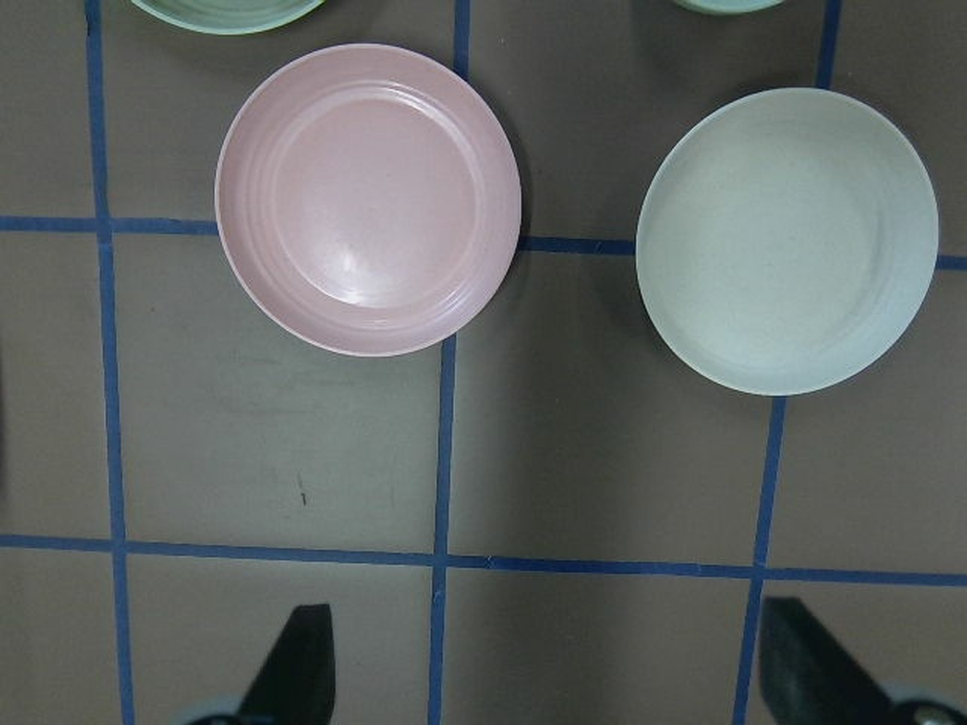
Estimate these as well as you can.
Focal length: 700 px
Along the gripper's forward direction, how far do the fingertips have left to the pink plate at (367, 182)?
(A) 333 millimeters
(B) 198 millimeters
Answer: A
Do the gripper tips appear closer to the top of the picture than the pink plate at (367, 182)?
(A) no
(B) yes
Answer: A
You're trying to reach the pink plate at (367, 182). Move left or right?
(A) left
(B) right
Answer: A
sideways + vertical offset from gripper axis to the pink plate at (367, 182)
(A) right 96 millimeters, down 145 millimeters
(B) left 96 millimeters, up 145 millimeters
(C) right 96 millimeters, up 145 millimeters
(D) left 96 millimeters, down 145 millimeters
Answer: B
